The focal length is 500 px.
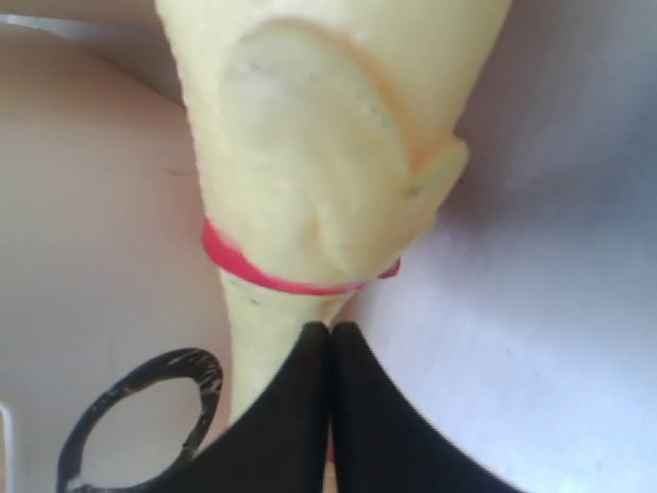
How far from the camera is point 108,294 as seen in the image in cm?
12.1

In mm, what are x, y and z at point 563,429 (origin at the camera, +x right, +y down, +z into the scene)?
(60, 52, 129)

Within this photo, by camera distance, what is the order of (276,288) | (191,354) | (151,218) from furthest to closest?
(191,354), (151,218), (276,288)

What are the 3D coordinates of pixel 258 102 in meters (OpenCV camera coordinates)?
(-0.011, -0.018, 0.077)

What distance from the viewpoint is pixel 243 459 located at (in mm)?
65

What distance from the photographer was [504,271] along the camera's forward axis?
0.433 feet

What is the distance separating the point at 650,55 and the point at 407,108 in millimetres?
63

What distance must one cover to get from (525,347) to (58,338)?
0.11 meters

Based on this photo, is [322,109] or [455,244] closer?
[322,109]

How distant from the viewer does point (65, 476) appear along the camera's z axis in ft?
0.44

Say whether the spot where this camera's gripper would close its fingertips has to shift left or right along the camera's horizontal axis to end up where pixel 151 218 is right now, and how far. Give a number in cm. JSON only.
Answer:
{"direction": "left", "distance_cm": 4.7}

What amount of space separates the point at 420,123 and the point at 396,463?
0.162 feet

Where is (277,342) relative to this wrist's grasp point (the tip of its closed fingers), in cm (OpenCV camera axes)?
(-1.4, -0.2, 0.6)

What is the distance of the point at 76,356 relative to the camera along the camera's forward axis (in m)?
0.12

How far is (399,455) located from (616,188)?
0.08 m

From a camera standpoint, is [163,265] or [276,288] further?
[163,265]

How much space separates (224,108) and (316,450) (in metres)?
0.05

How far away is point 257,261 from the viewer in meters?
0.10

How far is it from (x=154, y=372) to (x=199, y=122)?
0.282 ft

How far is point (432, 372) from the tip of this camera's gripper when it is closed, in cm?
4.5

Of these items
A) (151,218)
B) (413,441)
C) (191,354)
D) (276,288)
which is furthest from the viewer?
(191,354)

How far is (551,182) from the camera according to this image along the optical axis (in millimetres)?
121

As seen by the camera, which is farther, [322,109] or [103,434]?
[103,434]

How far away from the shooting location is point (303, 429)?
74 millimetres

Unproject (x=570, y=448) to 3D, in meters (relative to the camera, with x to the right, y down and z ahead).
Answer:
(0.061, 0.057, 0.128)

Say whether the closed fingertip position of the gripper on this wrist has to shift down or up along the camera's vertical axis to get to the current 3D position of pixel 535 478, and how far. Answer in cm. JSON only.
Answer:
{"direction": "down", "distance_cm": 3.6}

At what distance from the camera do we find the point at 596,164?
0.11 meters
